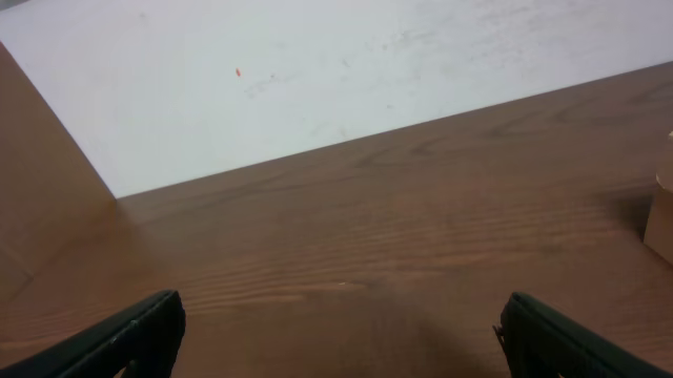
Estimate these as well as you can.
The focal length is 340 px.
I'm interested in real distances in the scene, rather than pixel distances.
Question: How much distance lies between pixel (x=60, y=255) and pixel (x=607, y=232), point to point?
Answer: 75.3 centimeters

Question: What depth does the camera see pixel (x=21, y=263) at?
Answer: 51.7 centimeters

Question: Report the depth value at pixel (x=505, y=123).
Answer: 51.9 centimeters

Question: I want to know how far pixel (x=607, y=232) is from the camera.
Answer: 30.0 centimeters

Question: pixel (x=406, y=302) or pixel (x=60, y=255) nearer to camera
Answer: Pixel (x=406, y=302)

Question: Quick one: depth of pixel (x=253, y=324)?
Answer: 32.2 centimeters

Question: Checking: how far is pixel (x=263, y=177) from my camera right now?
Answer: 59.5 centimeters

